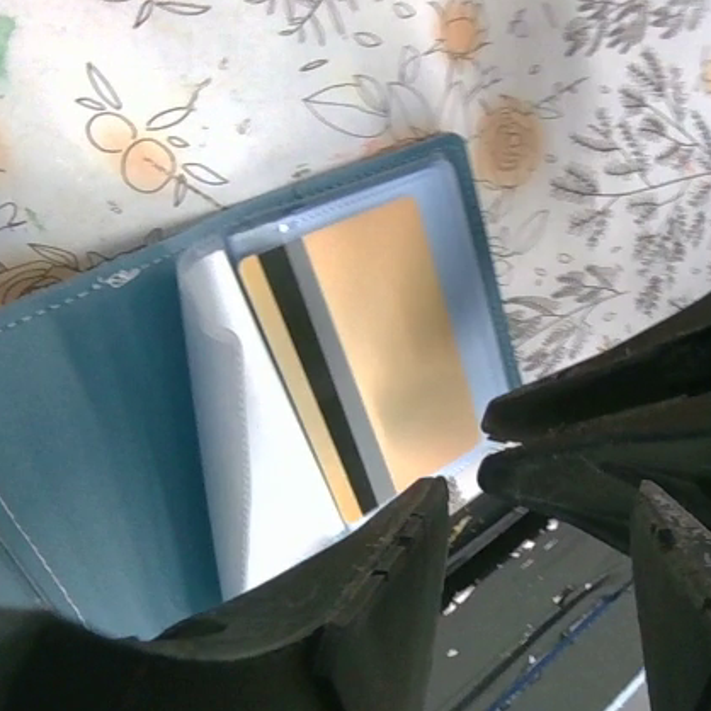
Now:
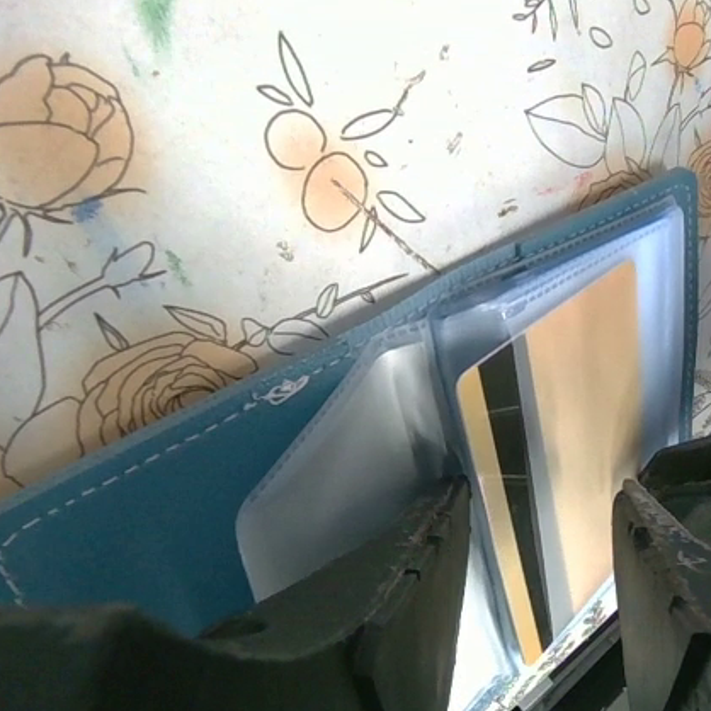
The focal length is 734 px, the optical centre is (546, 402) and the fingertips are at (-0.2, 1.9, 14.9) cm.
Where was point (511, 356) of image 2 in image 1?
[286, 251]
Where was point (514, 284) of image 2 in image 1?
[293, 213]
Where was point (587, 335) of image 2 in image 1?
[370, 248]
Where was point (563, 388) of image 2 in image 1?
[348, 281]
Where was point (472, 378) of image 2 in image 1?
[252, 262]
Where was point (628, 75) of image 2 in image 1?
[401, 65]
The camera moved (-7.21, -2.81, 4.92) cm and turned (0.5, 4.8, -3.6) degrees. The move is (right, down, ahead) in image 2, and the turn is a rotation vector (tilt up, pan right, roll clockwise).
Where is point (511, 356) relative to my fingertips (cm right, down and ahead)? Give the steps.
In image 1: (286, 251)
Lens distortion: small
Without the rotation = (286, 251) rotated by (-0.5, -4.8, 3.6) degrees = (225, 234)
Shift in x = 225 - 511 = -286 px
Pixels from centre = 225 - 546 = -321 px
Depth = (focal length · move right - pixels from centre · move ahead) / shift = (734 · (-7.21) - (-321) · 4.92) / (-286) = (-5292.14 - (-1579.32)) / (-286) = -3712.82 / (-286) = 13.0 cm
Right of the camera = (x - centre x) · depth / focal length = (511 - 546) · 13.0 / 734 = -0.6 cm
Down from the camera = (y - centre y) · depth / focal length = (356 - 402) · 13.0 / 734 = -0.8 cm
Offset = (right, down, depth) - fingertips = (-0.6, -0.8, 13.0) - (-0.2, 1.9, 14.9) = (-0.4, -2.7, -1.9) cm
Between the fingers? no
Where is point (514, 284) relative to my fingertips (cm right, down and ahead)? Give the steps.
In image 1: (293, 213)
Lens distortion: small
Without the rotation = (293, 213) rotated by (-0.5, -4.8, 3.6) degrees = (235, 196)
Shift in x = 235 - 514 = -279 px
Pixels from centre = 235 - 546 = -311 px
Depth = (focal length · move right - pixels from centre · move ahead) / shift = (734 · (-7.21) - (-311) · 4.92) / (-279) = (-5292.14 - (-1530.12)) / (-279) = -3762.02 / (-279) = 13.5 cm
Right of the camera = (x - centre x) · depth / focal length = (514 - 546) · 13.5 / 734 = -0.6 cm
Down from the camera = (y - centre y) · depth / focal length = (284 - 402) · 13.5 / 734 = -2.2 cm
Offset = (right, down, depth) - fingertips = (-0.6, -2.2, 13.5) - (-0.2, 1.9, 14.9) = (-0.4, -4.1, -1.4) cm
Between the fingers? no
